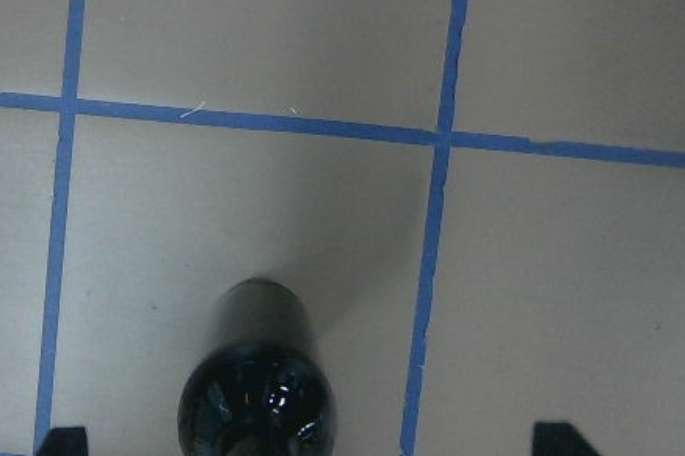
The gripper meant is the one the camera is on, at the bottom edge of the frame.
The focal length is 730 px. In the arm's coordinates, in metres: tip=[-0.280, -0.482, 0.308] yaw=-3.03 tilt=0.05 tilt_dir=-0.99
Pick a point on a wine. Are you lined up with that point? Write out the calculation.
Wine: at (256, 409)
Spot straight below the gripper: (280, 241)
Gap right in the picture ≈ -0.013 m
Gap up in the picture ≈ -0.046 m
Picture right, in the arm's axes = (cos(yaw), sin(yaw)) = (cos(-3.03), sin(-3.03)) = (-0.994, -0.111)
Picture up, in the arm's axes = (-sin(yaw), cos(yaw)) = (0.111, -0.994)
Move = gap right * picture right + gap up * picture up = -0.013 * (-0.994, -0.111) + (-0.046) * (0.111, -0.994) = (0.008, 0.047) m
Target = tip + move = (-0.280, -0.482) + (0.008, 0.047) = (-0.272, -0.435) m
Length of the move = sqrt(0.008^2 + 0.047^2) = 0.048 m
Lined up (within 0.02 m)? 0.048 >= 0.02, so no
